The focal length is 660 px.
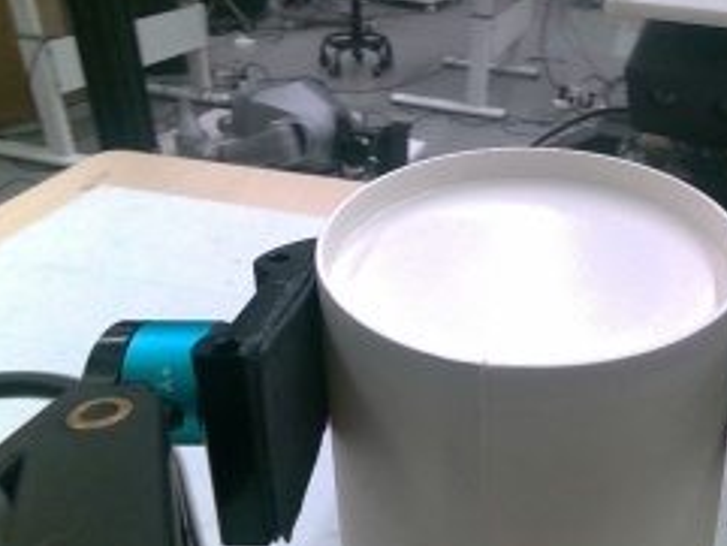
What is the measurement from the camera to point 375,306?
0.293ft

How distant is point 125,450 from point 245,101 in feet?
6.852

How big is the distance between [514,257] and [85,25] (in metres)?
1.365

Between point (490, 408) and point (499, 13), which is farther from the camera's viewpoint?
point (499, 13)

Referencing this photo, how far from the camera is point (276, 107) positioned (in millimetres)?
1995

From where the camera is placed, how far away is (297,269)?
0.098 meters

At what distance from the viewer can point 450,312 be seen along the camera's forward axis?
0.087 meters

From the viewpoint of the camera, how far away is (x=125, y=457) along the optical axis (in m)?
0.066

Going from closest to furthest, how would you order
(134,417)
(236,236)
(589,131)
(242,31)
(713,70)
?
(134,417), (713,70), (589,131), (236,236), (242,31)

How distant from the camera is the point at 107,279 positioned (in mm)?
460

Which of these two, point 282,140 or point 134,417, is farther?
point 282,140

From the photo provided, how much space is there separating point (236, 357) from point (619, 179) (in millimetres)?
73

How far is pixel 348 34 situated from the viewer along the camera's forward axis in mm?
3386

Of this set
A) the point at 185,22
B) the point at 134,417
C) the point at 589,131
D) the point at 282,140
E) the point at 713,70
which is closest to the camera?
the point at 134,417

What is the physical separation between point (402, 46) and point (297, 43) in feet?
1.912

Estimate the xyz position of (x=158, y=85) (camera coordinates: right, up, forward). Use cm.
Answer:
(-77.1, 71.7, 265.8)

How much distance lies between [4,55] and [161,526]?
9.093ft

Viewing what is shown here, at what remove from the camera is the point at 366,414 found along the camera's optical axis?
0.086m

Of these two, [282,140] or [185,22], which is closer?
[282,140]

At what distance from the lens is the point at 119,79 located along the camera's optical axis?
4.319ft

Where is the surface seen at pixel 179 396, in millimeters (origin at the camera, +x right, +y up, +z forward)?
(-22, -15, 85)

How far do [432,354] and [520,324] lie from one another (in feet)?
0.050

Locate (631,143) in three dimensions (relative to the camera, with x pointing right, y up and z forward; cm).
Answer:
(8.4, 4.1, 19.5)
